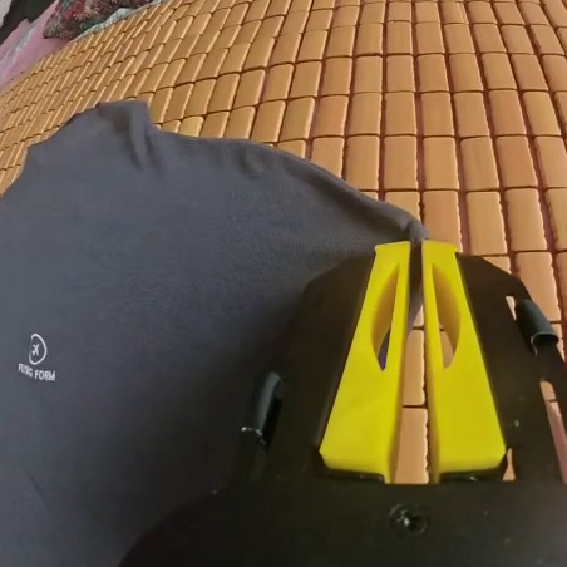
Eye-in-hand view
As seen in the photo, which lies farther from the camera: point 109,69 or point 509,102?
Point 109,69.

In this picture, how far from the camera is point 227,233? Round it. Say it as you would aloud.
Twenty-one centimetres.

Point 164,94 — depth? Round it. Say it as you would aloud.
Twenty-eight centimetres.

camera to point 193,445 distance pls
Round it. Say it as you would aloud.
Nineteen centimetres.

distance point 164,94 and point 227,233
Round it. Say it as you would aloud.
Seventeen centimetres.

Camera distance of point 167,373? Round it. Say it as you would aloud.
Twenty centimetres.

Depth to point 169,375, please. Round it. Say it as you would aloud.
Twenty centimetres.

